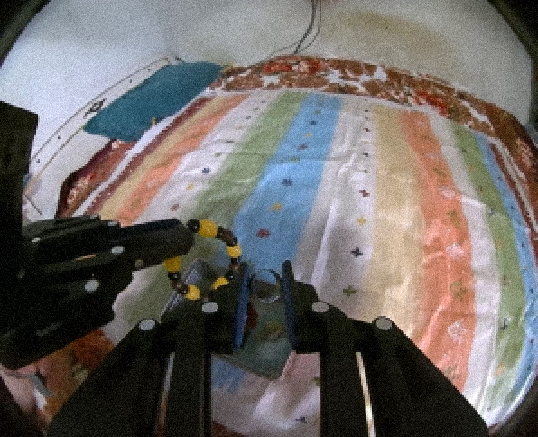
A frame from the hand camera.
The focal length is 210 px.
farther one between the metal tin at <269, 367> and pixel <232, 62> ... Pixel <232, 62>.
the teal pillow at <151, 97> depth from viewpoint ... 639 millimeters.
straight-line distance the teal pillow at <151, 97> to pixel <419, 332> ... 1037 millimeters.
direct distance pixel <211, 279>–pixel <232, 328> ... 189 millimeters.
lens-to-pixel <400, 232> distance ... 273 millimeters.
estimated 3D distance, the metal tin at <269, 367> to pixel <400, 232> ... 263 millimeters.
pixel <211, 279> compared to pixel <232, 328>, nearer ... Pixel <232, 328>.
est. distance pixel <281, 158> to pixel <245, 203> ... 134 millimeters.
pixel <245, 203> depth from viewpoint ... 359 millimeters.
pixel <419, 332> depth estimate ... 182 millimeters.
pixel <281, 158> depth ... 418 millimeters.
